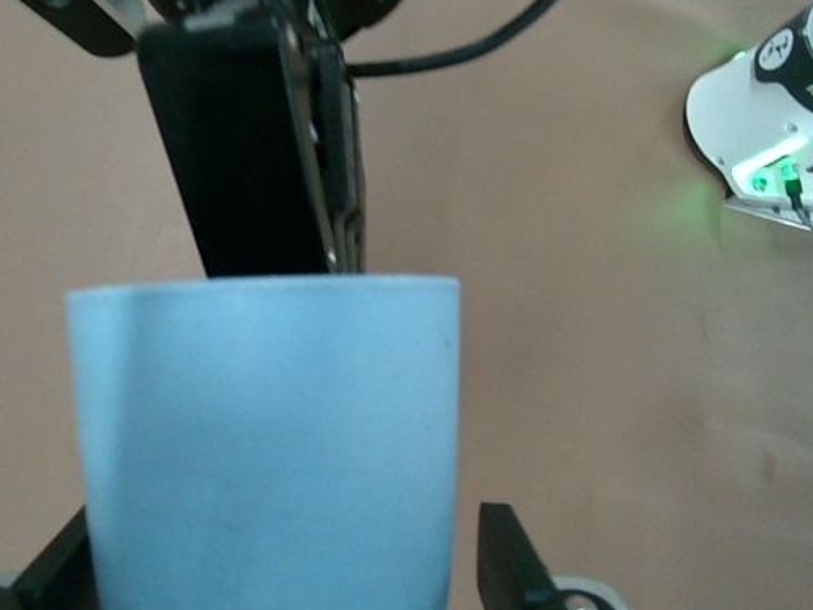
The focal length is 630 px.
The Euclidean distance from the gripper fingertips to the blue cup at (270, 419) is 0.082 m.
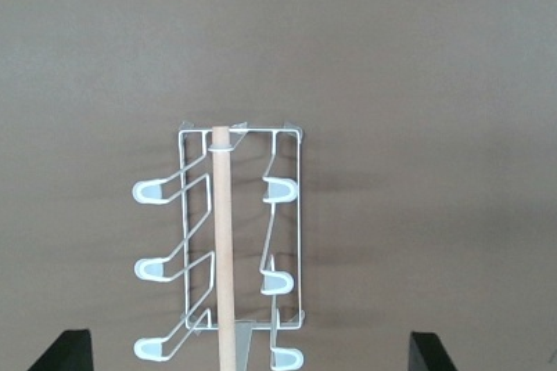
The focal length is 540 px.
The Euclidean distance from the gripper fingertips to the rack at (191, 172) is 0.445 m.
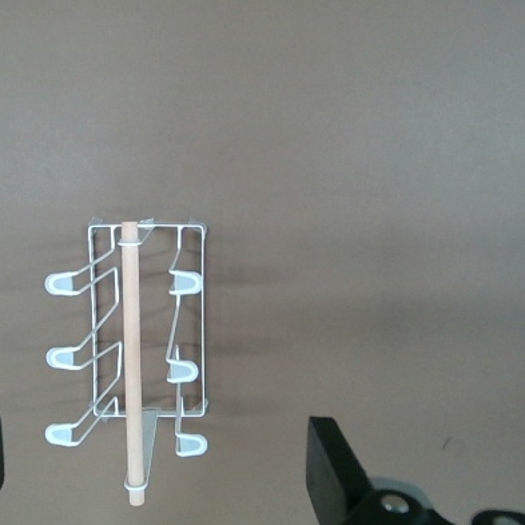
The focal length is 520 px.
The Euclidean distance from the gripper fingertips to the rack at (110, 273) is 0.443 m.
